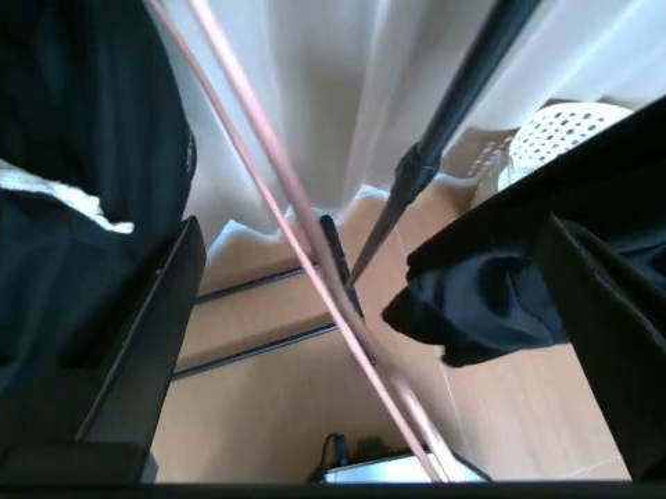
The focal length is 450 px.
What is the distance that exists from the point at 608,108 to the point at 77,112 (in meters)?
1.07

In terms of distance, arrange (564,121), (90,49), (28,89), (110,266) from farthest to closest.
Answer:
1. (564,121)
2. (110,266)
3. (90,49)
4. (28,89)

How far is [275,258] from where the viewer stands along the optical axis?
1202 millimetres

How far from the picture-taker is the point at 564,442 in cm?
112.7

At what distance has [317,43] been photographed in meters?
0.56

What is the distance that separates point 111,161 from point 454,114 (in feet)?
0.87

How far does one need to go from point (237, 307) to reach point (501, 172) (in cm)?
70.7

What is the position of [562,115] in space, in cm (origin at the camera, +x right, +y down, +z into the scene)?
(52.9, -30.9, 103.2)

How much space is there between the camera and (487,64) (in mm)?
253

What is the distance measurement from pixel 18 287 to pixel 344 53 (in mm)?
426

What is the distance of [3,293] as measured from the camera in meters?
0.25

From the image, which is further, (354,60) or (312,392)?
(312,392)

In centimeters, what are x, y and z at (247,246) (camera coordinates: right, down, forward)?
(-22.5, -1.0, 120.7)

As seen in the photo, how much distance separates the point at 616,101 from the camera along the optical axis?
3.346 ft

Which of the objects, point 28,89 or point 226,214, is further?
point 226,214

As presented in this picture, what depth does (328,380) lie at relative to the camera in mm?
1137

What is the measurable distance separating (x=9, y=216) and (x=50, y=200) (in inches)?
1.32

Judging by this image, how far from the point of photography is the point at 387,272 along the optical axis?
1.21 metres

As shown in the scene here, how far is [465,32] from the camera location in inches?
24.28

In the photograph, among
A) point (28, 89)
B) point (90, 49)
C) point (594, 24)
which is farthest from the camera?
point (594, 24)

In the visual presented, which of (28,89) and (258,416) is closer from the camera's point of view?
(28,89)

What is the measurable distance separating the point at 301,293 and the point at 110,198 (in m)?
0.84

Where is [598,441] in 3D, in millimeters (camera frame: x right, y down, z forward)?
(676, 489, 1133)
